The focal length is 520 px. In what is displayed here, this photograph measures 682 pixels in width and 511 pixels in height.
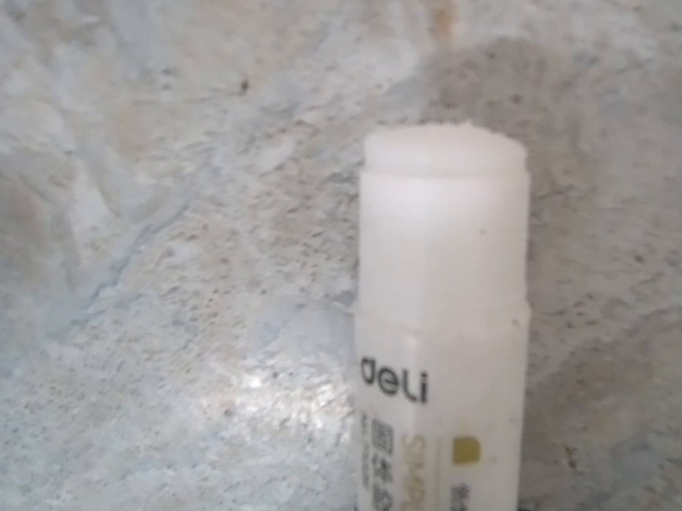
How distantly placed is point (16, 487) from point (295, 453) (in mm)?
66

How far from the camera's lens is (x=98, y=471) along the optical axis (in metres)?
0.120

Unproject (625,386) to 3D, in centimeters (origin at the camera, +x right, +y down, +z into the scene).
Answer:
(4.9, 2.1, 8.4)

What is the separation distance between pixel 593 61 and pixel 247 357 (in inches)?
3.08

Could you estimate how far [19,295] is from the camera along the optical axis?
0.117 meters

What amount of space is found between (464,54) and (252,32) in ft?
0.119

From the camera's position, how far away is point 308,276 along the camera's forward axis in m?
0.097

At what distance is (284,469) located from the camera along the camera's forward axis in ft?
0.350

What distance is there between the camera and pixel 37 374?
0.393ft

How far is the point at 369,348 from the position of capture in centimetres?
7.2

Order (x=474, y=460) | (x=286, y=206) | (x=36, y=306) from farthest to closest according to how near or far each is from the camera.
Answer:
(x=36, y=306)
(x=286, y=206)
(x=474, y=460)

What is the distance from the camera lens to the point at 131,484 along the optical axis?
11.9 centimetres

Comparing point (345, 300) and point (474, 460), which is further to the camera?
point (345, 300)

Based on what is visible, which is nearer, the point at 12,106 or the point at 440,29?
the point at 440,29

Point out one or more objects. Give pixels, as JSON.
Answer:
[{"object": "white uncapped glue stick", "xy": [440, 310]}]

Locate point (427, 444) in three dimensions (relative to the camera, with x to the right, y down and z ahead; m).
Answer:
(0.012, 0.023, 0.068)

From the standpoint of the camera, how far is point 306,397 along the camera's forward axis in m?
0.102

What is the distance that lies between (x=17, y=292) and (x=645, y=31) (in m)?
0.124
